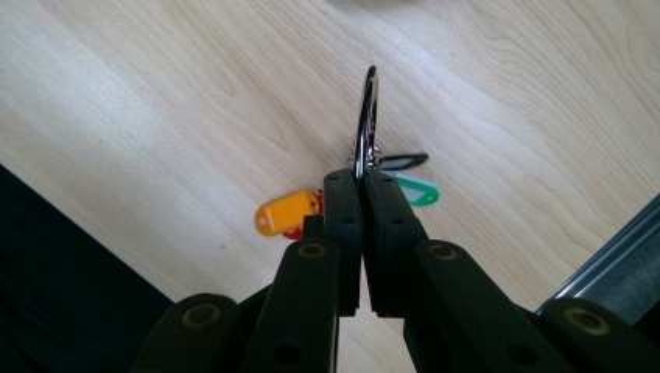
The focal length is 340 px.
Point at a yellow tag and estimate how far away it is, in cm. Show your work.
Position in the image: (280, 213)
Edge pixels: (281, 197), (292, 228)
Apparent size = √((292 - 281)² + (228 - 197)²) = 33 px
Actual size ≈ 2.1 cm
Depth = focal length × actual size / apparent size = 340 × 2.1 / 33 = 21.6 cm
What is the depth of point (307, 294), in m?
0.062
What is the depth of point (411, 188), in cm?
23.1
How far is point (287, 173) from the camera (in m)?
0.229
